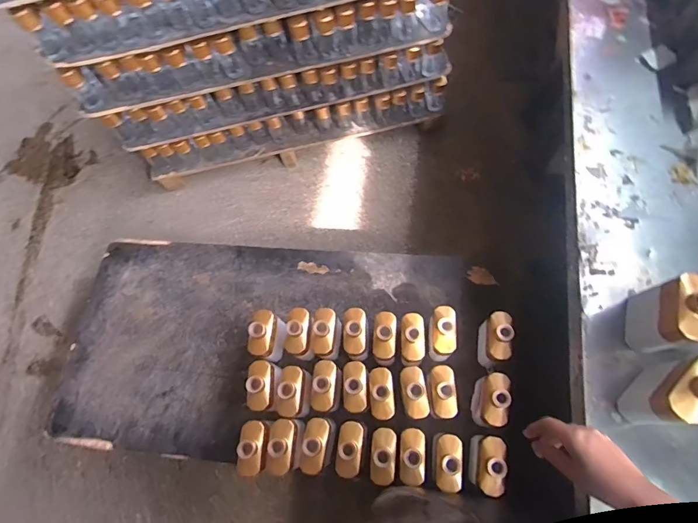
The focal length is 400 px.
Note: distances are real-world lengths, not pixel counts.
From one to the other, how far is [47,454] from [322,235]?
1.236m

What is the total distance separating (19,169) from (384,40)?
183.3 centimetres

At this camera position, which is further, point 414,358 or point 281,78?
point 281,78

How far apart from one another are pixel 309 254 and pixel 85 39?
890 mm

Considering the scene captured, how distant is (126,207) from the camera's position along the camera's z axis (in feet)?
6.042

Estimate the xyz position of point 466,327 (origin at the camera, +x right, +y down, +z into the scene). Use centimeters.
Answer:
(33.0, 18.7, 111.1)

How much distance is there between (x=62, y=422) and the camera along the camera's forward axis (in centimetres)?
112.4

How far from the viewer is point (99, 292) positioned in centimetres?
128.0

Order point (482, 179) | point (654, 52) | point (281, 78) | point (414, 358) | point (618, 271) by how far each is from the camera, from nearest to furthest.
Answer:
point (618, 271) < point (414, 358) < point (654, 52) < point (281, 78) < point (482, 179)

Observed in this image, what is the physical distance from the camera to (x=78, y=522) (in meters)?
1.276

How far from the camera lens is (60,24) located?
110.7 centimetres

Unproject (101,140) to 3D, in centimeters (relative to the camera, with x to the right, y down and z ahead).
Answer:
(-122.6, -60.2, 197.9)

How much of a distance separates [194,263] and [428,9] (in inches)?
45.02

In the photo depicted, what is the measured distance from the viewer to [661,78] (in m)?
1.062

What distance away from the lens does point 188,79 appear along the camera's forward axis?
1.342 meters

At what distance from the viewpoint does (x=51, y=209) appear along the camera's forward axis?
184.3cm

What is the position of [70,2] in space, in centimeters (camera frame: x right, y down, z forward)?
(-72.5, -67.6, 104.1)

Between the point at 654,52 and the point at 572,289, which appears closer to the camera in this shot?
the point at 572,289

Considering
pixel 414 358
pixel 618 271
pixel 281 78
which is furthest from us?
pixel 281 78

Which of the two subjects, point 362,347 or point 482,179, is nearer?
point 362,347

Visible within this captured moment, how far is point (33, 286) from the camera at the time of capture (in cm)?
167.9

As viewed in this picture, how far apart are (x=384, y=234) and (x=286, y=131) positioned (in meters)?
0.609

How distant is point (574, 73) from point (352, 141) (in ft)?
3.081
